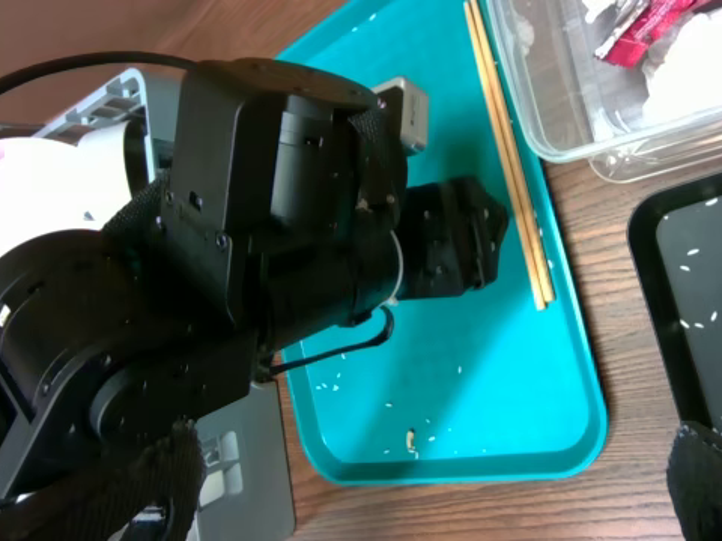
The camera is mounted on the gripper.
Sideways move to line up with the wooden chopstick near (539, 277), please. Answer in a sentence. The horizontal offset in the image from the tool tip to the wooden chopstick near (539, 277) is 75 millimetres right.
At what distance from the camera does the wooden chopstick near (539, 277) appear? Answer in a sentence. The scene depth at the wooden chopstick near (539, 277) is 353 millimetres.
